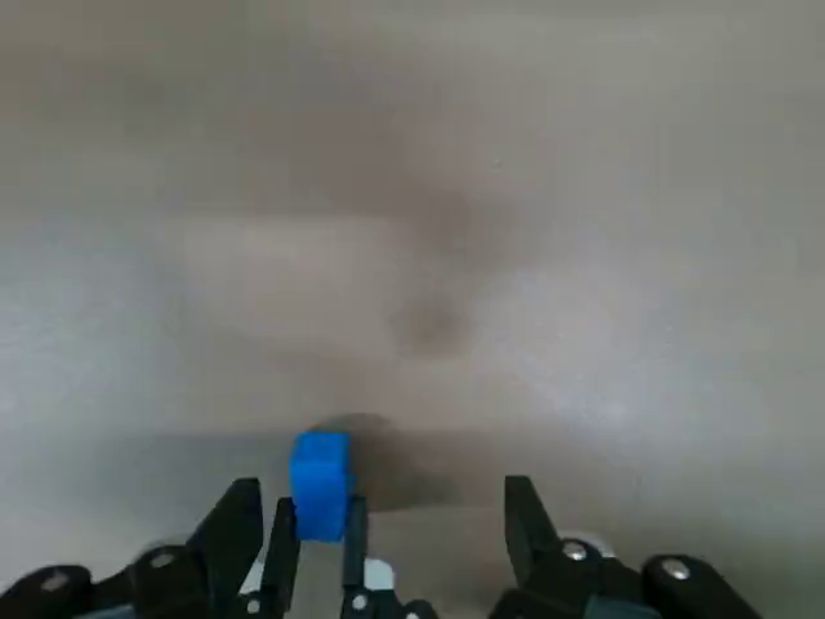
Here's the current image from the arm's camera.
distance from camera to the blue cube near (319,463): 6.6 in
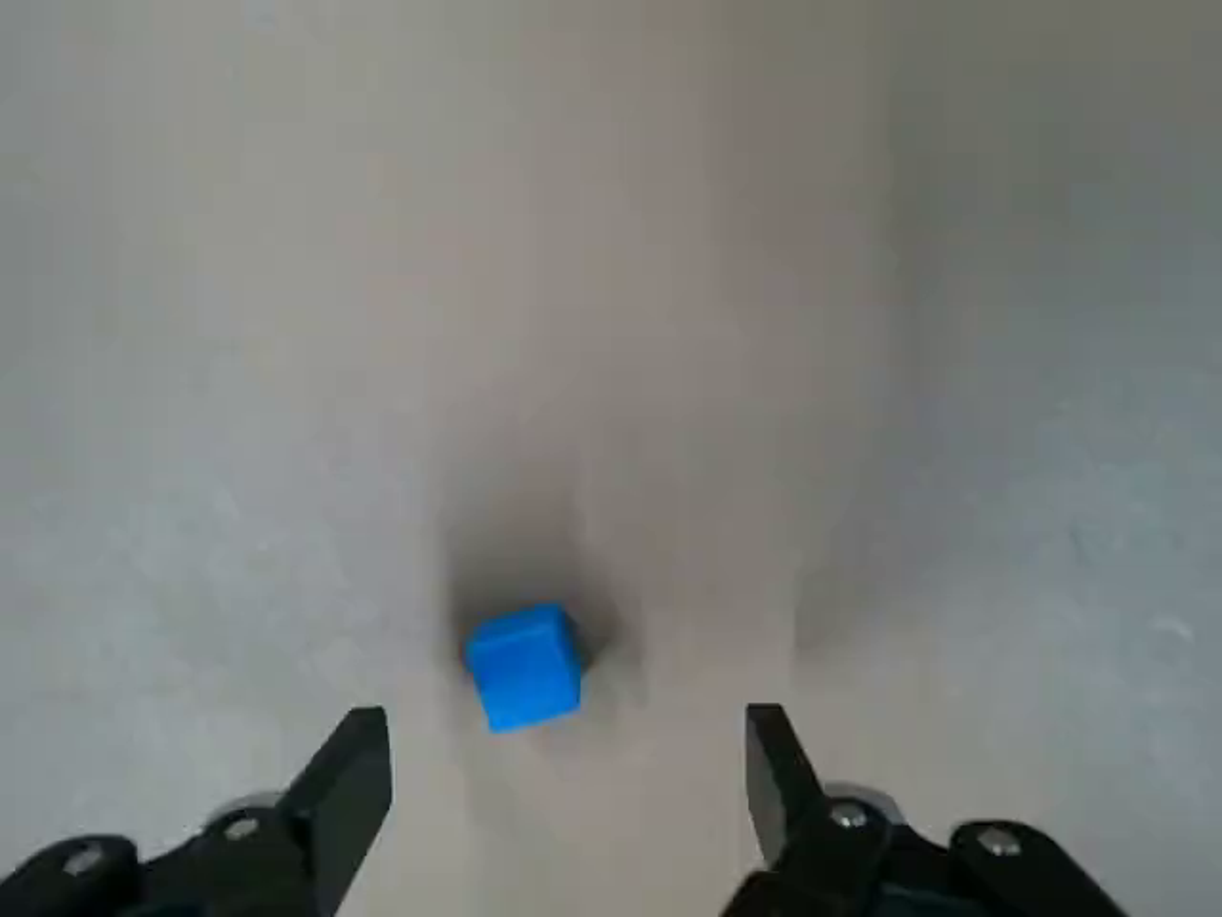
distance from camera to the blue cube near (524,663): 6.3 in
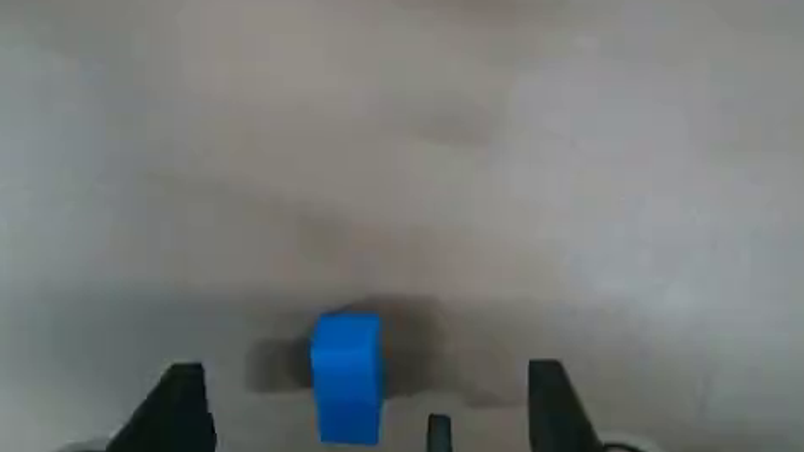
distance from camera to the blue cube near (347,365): 7.8 in
